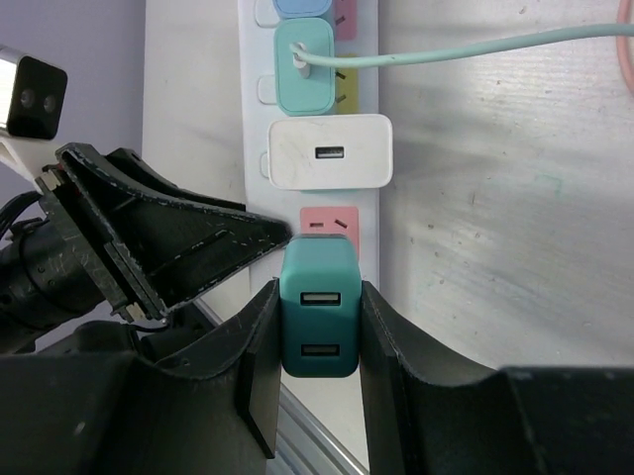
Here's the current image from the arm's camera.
**Using a depth slice that isolates whichever of the power strip and the teal two-port plug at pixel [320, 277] is nearer, would the slice contain the teal two-port plug?**
yes

**If you rotated this photo by 180 degrees, would the teal two-port plug be the higher of the two, compared with the white charger?**
yes

